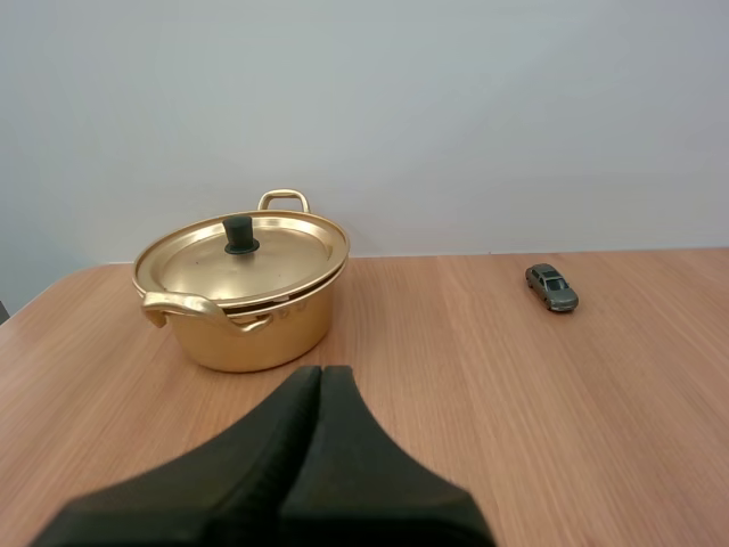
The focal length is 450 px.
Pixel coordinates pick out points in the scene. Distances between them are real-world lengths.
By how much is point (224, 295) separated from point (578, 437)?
248mm

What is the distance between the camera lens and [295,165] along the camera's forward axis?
18.02 inches

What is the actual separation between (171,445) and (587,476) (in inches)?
10.07

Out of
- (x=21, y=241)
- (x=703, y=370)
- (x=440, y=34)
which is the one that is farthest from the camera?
(x=21, y=241)

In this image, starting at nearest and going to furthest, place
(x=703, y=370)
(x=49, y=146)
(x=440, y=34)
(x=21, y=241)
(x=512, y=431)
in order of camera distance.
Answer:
(x=512, y=431)
(x=703, y=370)
(x=440, y=34)
(x=49, y=146)
(x=21, y=241)

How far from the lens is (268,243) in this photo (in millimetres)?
371

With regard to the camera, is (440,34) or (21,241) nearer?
(440,34)

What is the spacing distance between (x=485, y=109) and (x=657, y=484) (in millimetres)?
335

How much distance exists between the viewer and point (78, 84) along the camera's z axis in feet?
1.372

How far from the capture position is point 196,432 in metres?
0.293

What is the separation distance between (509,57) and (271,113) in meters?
0.230

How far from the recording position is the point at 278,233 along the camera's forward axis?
1.317ft

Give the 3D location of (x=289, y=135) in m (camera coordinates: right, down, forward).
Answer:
(-0.083, -0.137, 0.442)

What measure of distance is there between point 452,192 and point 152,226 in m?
0.335

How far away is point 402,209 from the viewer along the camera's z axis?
0.481 meters

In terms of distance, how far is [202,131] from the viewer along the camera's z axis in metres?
0.440

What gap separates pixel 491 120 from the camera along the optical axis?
0.433 meters

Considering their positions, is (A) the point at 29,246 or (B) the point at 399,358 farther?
(A) the point at 29,246

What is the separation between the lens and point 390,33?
0.395 m

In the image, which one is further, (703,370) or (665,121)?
(665,121)

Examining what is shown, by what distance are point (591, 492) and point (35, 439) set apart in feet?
1.149

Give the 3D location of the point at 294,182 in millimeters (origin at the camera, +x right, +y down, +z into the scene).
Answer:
(-82, -94, 467)

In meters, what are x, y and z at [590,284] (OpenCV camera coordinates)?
(0.218, 0.012, 0.440)
